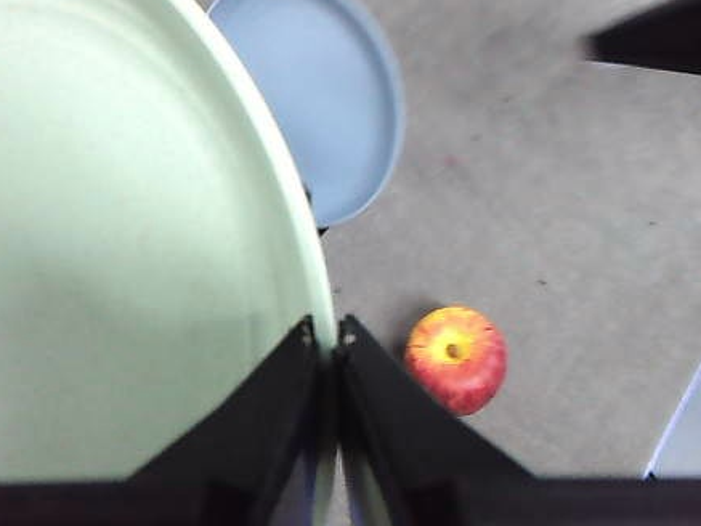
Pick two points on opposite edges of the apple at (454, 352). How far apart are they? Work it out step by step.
Actual size ~ 7.0 cm
Opposite edges: (421, 319), (495, 392)
Apparent size = sqrt((495 - 421)**2 + (392 - 319)**2) = 104 px
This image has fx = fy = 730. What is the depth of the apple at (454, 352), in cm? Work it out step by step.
Distance = focal length * actual size / apparent size = 730 * 7.0 / 104 = 49.1 cm
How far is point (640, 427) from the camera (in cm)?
53.6
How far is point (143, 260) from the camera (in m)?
0.16
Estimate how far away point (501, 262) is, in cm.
60.5
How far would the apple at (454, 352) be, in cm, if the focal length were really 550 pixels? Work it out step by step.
Distance = focal length * actual size / apparent size = 550 * 7.0 / 104 = 37.0 cm
